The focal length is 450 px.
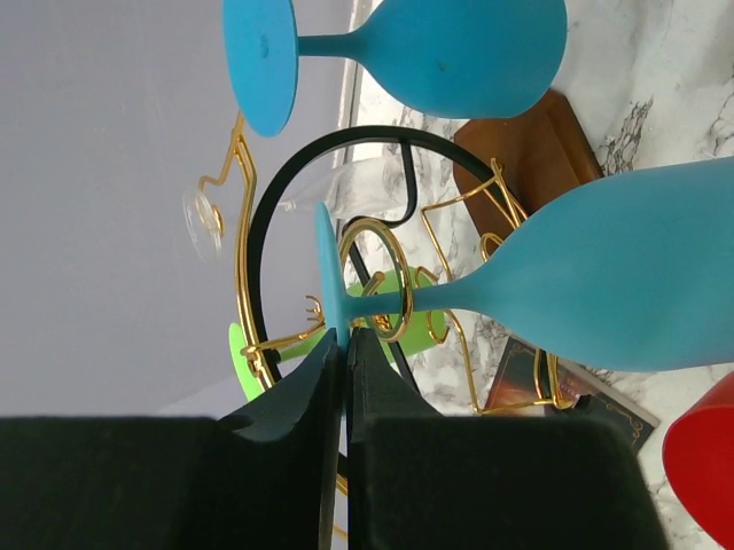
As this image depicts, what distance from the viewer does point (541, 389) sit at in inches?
13.89

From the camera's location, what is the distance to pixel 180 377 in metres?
0.736

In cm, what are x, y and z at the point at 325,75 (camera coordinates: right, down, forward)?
(-5.8, -26.1, 56.6)

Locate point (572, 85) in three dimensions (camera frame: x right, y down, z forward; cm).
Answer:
(15.8, -15.4, 35.0)

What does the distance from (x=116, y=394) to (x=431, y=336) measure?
0.537m

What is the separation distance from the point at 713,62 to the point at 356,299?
0.290 meters

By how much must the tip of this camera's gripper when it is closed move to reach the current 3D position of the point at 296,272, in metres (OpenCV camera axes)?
(-0.118, -0.033, 0.607)

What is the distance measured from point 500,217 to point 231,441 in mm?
413

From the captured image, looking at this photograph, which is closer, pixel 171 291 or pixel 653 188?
pixel 653 188

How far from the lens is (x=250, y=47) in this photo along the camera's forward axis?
7.86 inches

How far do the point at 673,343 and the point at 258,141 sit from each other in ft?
1.718

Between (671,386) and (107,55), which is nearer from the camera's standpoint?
(671,386)

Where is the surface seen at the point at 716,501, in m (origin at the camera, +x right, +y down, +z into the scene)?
(0.158, 0.101, 0.204)

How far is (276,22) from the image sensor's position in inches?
6.88

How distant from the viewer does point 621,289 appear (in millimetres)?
145

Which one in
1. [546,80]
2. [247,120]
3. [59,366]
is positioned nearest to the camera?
[247,120]

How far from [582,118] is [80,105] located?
457 millimetres

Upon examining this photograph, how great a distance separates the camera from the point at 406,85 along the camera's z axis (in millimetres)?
230

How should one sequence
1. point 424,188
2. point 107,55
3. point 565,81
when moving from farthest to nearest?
1. point 424,188
2. point 107,55
3. point 565,81

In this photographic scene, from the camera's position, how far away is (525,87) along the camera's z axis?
248mm

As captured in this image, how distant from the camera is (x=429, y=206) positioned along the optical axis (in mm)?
510

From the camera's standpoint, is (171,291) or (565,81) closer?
(565,81)

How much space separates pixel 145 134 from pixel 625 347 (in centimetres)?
50.1

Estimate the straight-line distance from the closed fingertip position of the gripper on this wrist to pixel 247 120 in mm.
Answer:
129

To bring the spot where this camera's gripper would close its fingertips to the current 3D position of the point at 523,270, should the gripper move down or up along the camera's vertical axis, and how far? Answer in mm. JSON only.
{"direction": "up", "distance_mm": 22}

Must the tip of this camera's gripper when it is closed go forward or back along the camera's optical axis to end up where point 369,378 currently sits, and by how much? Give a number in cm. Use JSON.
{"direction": "back", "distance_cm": 5.2}

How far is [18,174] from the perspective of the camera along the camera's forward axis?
43.4 cm
